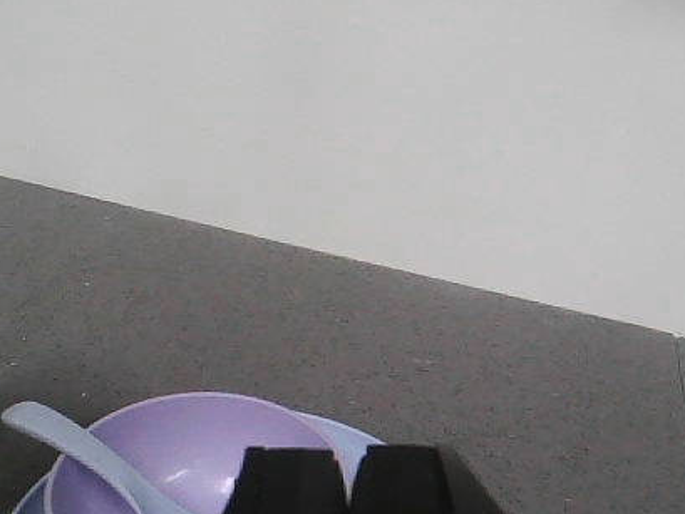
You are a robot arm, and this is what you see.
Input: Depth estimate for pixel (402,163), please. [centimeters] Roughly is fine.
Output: Around 70 centimeters
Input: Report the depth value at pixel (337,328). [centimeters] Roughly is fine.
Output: Around 63 centimeters
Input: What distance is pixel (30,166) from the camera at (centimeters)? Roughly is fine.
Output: Around 82 centimeters
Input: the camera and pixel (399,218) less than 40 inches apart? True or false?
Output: True
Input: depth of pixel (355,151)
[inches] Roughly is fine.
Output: Around 28 inches
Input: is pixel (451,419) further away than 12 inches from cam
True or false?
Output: True
